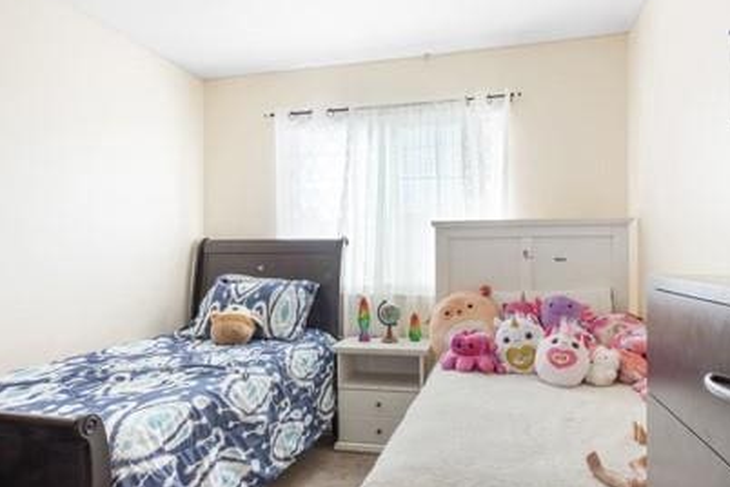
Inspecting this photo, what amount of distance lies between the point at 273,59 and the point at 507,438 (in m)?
2.75

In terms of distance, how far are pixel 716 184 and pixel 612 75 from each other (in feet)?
5.00

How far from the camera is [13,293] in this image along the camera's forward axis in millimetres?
2196

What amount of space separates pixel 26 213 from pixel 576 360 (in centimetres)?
247

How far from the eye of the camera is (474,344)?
89.8 inches

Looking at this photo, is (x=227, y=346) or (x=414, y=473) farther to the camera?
(x=227, y=346)

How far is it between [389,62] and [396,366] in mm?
1981

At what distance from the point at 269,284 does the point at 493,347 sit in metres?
1.46

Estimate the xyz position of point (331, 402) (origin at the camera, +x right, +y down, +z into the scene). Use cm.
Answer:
(-20, 94, 296)

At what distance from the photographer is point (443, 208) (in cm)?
317

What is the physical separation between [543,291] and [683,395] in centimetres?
209

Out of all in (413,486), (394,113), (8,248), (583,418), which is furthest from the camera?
(394,113)

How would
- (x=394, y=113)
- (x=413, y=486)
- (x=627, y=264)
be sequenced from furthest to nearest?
1. (x=394, y=113)
2. (x=627, y=264)
3. (x=413, y=486)

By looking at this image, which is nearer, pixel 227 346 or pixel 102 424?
pixel 102 424

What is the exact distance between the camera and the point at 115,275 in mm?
2828

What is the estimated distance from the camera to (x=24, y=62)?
226 cm

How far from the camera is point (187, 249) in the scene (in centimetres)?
351

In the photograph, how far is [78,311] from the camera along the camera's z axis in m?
2.56

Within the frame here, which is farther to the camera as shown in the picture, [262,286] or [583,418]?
[262,286]

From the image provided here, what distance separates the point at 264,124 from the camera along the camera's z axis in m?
3.56

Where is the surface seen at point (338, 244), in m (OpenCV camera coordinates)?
(-0.17, 0.01, 3.26)

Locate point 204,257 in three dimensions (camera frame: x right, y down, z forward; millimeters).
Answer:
(-1143, 97, 3539)

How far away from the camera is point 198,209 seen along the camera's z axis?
143 inches
